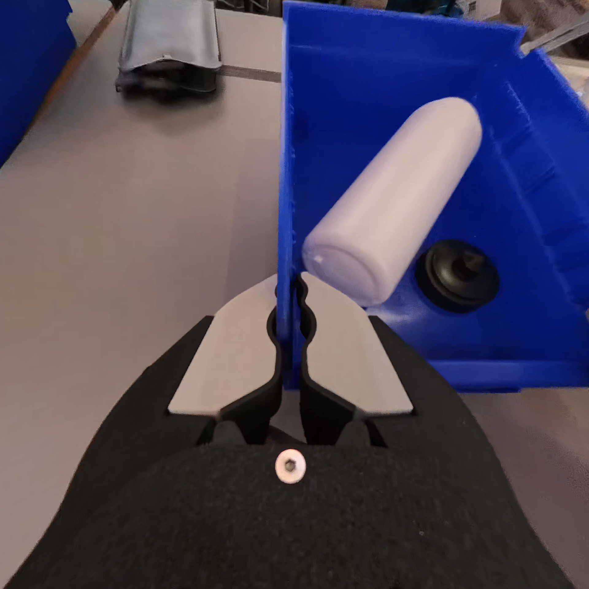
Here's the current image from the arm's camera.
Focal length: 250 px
The actual distance between the surface at (122, 181) and the surface at (464, 311) is close to 33.9 centimeters.
The actual distance between the surface at (566, 237) and the surface at (548, 0) is close to 403.6 centimeters.
The actual distance between the surface at (255, 199) and the surface at (170, 55) is close to 19.4 centimeters.
